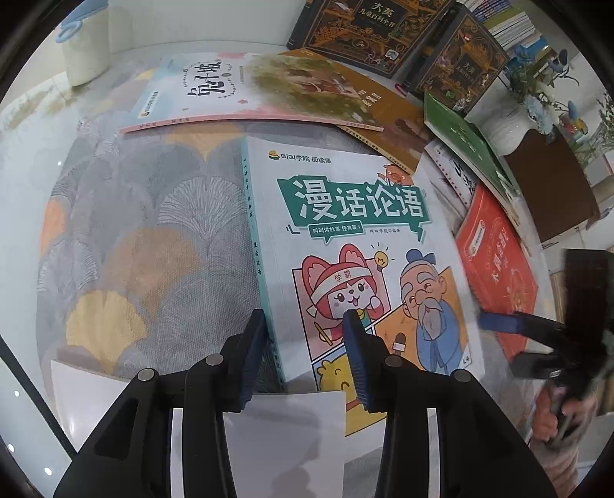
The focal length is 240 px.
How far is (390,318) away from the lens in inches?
5.29

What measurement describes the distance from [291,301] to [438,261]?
0.396ft

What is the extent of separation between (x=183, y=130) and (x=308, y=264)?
13.4 centimetres

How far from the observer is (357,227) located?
148mm

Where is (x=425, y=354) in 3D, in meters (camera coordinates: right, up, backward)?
(0.082, -0.067, -0.135)

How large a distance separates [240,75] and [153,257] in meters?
0.198

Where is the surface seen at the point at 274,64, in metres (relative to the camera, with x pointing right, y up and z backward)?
(-0.035, 0.224, -0.206)

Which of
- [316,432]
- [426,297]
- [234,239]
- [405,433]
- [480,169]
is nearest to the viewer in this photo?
[405,433]

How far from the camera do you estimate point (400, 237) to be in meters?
0.157

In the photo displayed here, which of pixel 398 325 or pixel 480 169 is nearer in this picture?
pixel 398 325

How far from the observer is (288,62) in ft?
0.708

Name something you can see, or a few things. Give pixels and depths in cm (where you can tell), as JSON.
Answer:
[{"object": "patterned mat", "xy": [154, 229], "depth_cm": 11.1}, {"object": "pale blue cartoon book", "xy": [357, 238], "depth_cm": 14.5}, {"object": "red book", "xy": [499, 275], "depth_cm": 19.6}, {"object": "brown book", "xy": [398, 120], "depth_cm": 21.9}, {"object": "vase", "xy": [506, 127]}, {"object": "white cup", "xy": [85, 54]}]

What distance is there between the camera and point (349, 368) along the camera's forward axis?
0.117 meters

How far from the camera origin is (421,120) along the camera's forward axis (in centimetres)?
23.9

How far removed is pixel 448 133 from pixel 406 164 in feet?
0.407

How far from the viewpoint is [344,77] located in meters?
0.230

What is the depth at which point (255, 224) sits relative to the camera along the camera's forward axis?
0.130 m

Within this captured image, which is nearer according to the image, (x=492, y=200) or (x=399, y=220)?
(x=399, y=220)
